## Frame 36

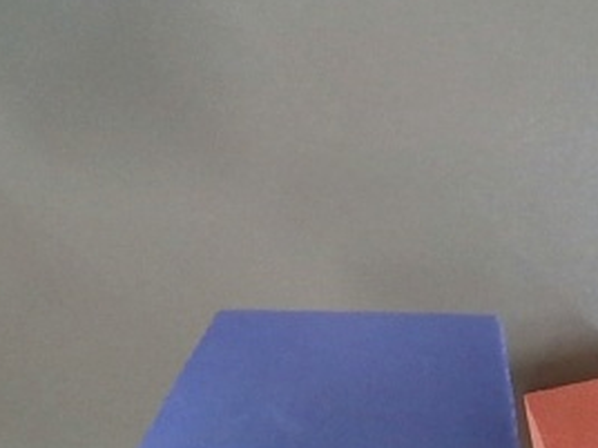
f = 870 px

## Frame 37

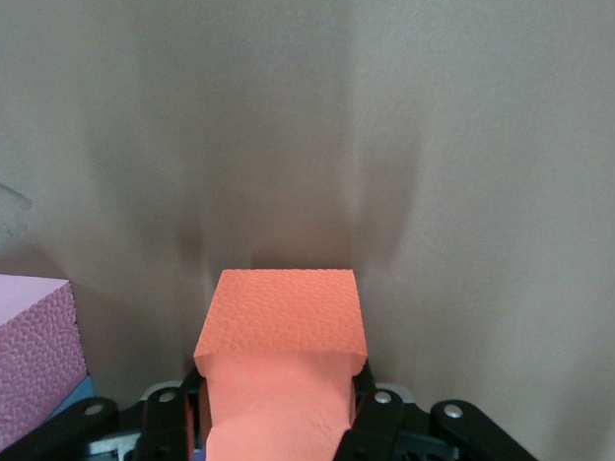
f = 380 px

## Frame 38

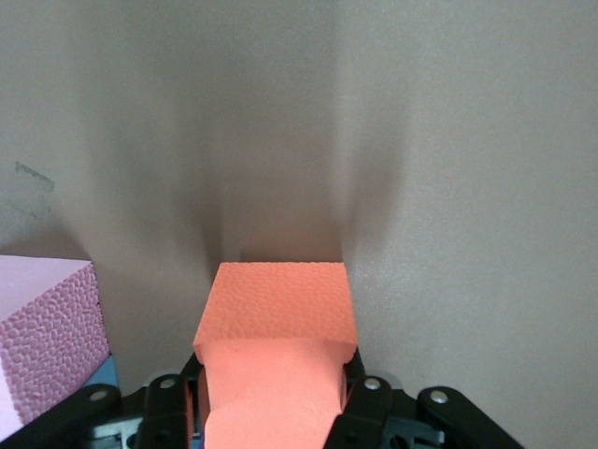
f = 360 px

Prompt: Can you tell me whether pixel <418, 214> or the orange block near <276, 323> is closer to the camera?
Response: The orange block near <276, 323>.

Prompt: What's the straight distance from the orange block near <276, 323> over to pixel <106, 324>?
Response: About 12.4 centimetres.

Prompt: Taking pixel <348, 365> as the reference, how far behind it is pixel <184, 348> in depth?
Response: About 7.2 centimetres.

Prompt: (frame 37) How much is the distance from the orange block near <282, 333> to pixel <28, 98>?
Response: About 15.2 centimetres.

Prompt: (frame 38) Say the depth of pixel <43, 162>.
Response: About 17.3 centimetres.

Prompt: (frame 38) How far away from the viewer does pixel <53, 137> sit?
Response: About 16.9 centimetres.

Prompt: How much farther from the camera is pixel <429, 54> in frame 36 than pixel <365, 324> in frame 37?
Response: 16.5 centimetres.

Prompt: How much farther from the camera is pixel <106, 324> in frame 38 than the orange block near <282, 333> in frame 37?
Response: 7.3 centimetres.

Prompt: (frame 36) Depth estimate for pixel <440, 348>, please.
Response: About 16.0 centimetres.

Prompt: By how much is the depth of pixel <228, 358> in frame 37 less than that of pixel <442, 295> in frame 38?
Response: 5.7 centimetres.

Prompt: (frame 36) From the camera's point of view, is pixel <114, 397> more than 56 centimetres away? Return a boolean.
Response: False

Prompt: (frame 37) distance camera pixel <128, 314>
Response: About 19.9 centimetres.

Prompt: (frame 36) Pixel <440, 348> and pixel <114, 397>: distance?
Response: About 27.3 centimetres.

